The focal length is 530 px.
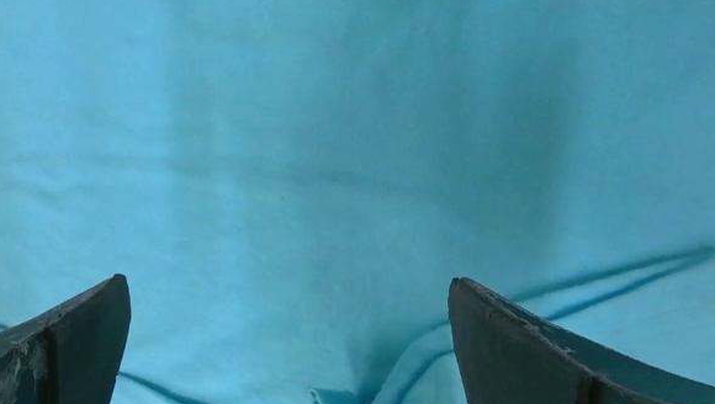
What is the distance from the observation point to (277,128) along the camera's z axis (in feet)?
0.709

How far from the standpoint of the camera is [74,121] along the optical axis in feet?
0.813

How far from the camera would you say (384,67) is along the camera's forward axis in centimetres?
19.9

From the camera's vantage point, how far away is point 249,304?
0.234 meters

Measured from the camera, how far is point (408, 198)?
20.5cm

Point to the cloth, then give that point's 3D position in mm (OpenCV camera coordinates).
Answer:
(273, 164), at (-35, -16, 219)

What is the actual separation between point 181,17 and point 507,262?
0.539 feet

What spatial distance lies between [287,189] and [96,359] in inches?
4.53

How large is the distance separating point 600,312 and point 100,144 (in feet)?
0.733

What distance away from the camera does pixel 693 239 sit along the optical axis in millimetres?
179

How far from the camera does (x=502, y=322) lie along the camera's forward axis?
0.375ft

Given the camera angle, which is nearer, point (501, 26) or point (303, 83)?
point (501, 26)

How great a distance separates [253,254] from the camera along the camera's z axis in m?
0.229

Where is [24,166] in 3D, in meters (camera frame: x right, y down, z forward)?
(-0.175, -0.019, 0.263)

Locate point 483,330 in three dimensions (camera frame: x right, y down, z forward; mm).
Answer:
(29, 30, 125)

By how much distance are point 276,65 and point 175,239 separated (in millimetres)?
93

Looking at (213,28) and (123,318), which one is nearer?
(123,318)
